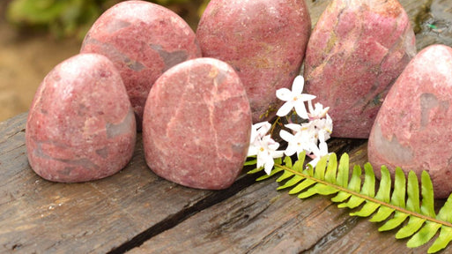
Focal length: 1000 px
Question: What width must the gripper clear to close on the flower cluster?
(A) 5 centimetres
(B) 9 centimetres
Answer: (A) 5 centimetres

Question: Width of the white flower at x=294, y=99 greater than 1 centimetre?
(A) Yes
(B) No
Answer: (A) Yes

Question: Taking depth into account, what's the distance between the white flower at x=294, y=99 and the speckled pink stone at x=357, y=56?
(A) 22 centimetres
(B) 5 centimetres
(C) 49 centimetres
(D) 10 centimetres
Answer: (B) 5 centimetres

